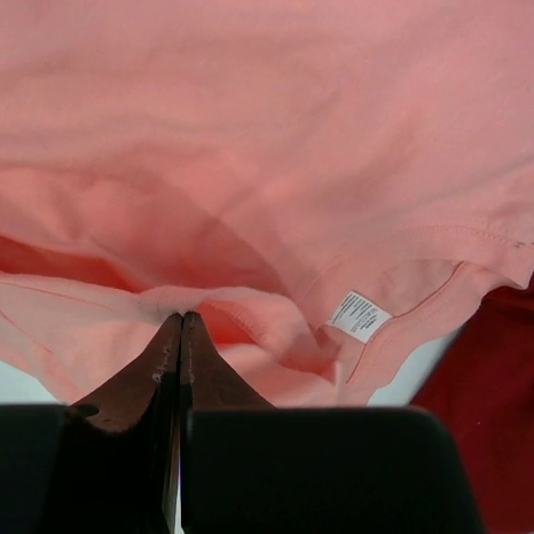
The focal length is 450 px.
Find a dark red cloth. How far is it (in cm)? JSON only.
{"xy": [509, 385], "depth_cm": 26.5}
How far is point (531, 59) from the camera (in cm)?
19.6
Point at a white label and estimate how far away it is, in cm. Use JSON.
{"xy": [358, 316], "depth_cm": 26.5}
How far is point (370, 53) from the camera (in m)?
0.191
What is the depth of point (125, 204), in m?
0.219
